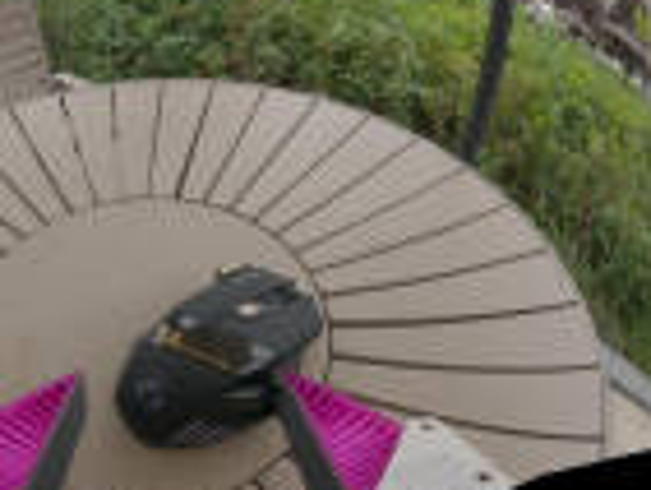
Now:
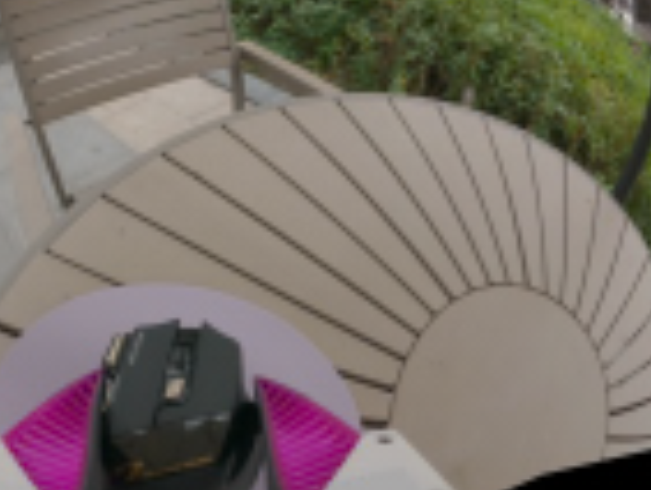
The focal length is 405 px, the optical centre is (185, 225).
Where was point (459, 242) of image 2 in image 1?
[109, 173]
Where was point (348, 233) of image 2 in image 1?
[9, 179]
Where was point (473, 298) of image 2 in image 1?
[101, 210]
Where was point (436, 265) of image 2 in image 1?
[74, 191]
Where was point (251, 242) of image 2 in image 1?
out of view
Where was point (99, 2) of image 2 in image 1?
out of view
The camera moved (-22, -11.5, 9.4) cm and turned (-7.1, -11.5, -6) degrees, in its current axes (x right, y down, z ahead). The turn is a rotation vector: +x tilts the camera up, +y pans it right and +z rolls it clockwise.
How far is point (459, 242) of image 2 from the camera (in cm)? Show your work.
Same point in image 1: (109, 173)
Lens distortion: too large to triangulate
Depth by eye ≈ 28.5 cm
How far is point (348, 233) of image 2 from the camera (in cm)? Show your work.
Same point in image 1: (9, 179)
Lens distortion: too large to triangulate
Depth by eye ≈ 30.3 cm
